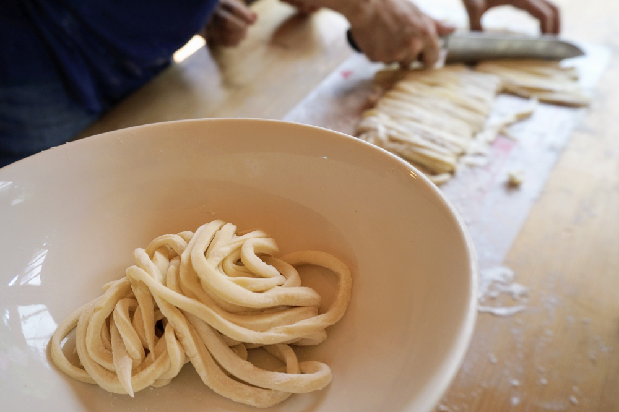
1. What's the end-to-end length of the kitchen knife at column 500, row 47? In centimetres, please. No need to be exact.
Looks like 32 centimetres.
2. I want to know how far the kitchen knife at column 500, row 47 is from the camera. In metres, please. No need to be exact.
Approximately 0.75 metres.
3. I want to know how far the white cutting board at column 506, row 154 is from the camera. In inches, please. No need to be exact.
Close to 25 inches.
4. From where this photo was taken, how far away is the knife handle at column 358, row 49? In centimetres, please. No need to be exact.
Around 75 centimetres.
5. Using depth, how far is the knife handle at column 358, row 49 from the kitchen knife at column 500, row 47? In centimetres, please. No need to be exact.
That's roughly 19 centimetres.
